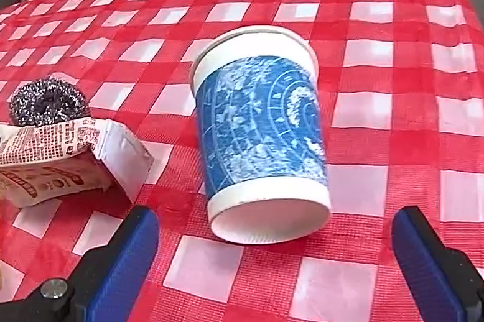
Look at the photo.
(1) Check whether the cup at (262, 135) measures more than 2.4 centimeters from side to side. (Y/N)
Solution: Y
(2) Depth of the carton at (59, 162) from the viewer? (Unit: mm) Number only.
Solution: 181
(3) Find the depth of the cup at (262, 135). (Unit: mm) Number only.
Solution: 155
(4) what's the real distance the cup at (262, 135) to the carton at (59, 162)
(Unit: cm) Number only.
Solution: 11.5
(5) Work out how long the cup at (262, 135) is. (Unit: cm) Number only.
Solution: 10.5
